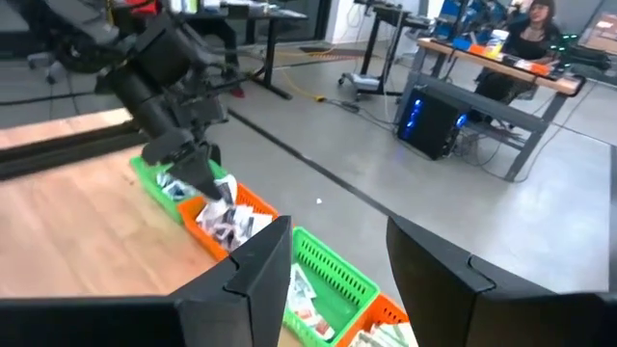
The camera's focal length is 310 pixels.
How far back from the lens is point (365, 155) (centimeters)? Roughly is fine. Answer in JSON.
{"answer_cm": 258}
How far is point (596, 74) from where the picture was taken (centimeters)? Roughly is fine. Answer in JSON.
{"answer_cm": 236}
Estimate depth: point (26, 62). [centimeters] Roughly is fine. Answer in JSON.
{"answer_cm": 287}
From the camera, how far is point (566, 231) (centimeters)? Roughly is fine. Answer in JSON.
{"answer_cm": 219}
how far behind point (43, 171), depth-wise, is point (538, 70) (centimeters)? Roughly is fine. Answer in JSON.
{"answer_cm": 174}
Report the depth value at point (184, 120). [centimeters] Roughly is fine. Answer in JSON.
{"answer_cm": 41}
What's the spatial distance between point (566, 231) and point (26, 62) (centimeters)? Roughly is fine. Answer in JSON.
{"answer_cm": 473}
I want to know how far point (365, 155) is from point (43, 171). [centimeters] Roughly is fine. Answer in JSON.
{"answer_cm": 222}
